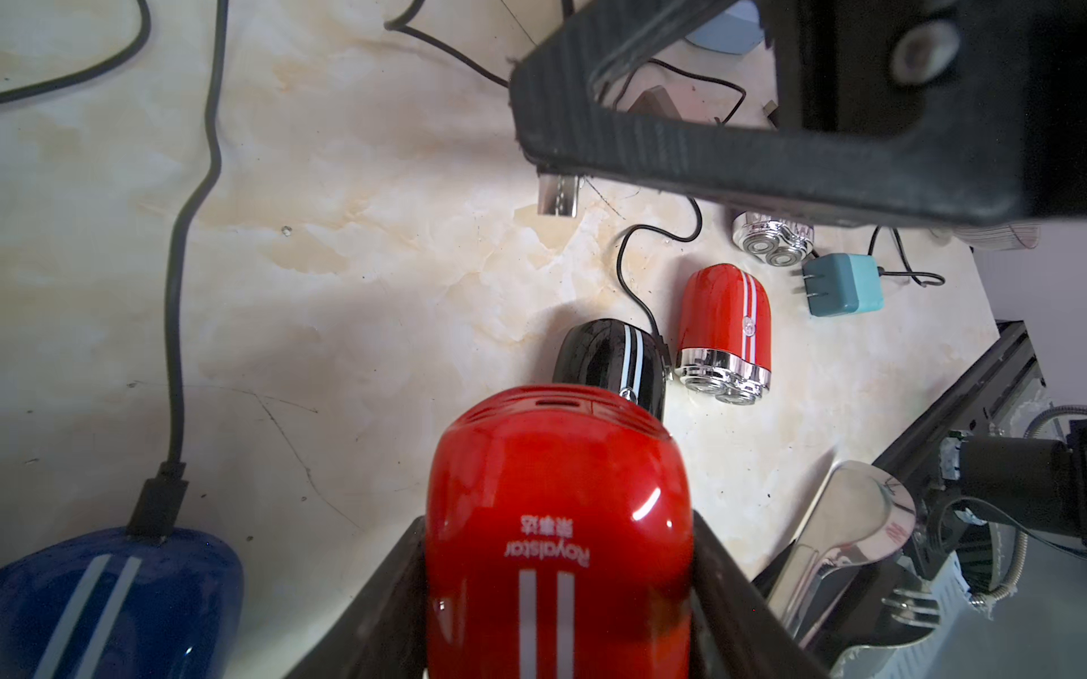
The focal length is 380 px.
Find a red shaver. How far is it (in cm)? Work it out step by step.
Pixel: (722, 361)
Endpoints: (720, 400), (732, 265)
Span in the image = sqrt((732 - 720)**2 + (400 - 265)**2) = 136 px
Actual span ~ 7.1 cm
Depth = focal length * actual span / span in the image = 380 * 7.1 / 136 = 19.8 cm
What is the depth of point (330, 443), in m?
0.142
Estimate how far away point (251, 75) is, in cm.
15.1
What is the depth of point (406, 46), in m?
0.183
